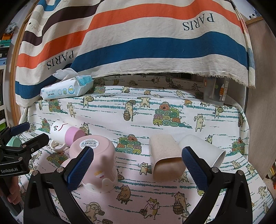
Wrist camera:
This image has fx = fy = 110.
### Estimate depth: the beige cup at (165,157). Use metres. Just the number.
0.175

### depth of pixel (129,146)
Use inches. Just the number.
11.9

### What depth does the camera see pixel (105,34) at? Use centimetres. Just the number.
25.9

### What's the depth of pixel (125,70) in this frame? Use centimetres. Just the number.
30.4

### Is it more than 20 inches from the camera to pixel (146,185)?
No.

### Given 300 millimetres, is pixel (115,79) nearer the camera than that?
No.

